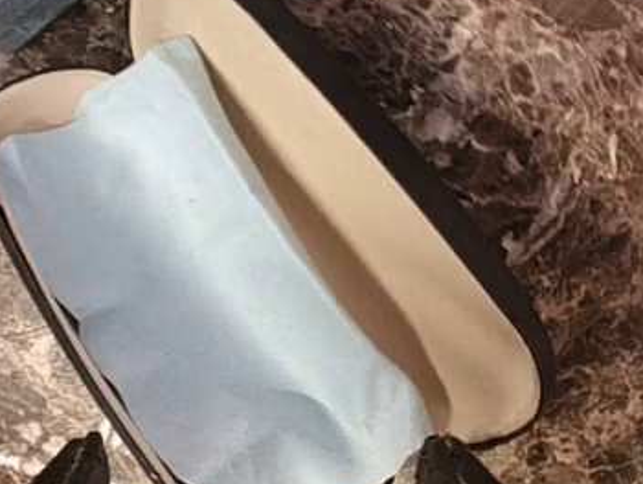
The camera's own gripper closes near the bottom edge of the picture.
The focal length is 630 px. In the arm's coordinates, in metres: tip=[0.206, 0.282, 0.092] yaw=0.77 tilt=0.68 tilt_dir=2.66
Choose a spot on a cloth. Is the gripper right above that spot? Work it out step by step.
Cloth: pixel (254, 387)
Going straight down, the gripper lands at: (322, 399)
Gap right in the image ≈ -0.017 m
Gap up in the image ≈ 0.003 m
Image right, in the arm's axes = (cos(yaw), sin(yaw)) = (cos(0.77), sin(0.77)) = (0.718, 0.696)
Image up, in the arm's axes = (-sin(yaw), cos(yaw)) = (-0.696, 0.718)
Move = gap right × image right + gap up × image up = -0.017 × (0.718, 0.696) + 0.003 × (-0.696, 0.718) = (-0.014, -0.010) m
Target = tip + move = (0.206, 0.282) + (-0.014, -0.010) = (0.192, 0.272) m
Distance to move = √((-0.014)² + (-0.010)²) = 0.017 m
Lined up (within 0.02 m)? 0.017 < 0.02, so yes
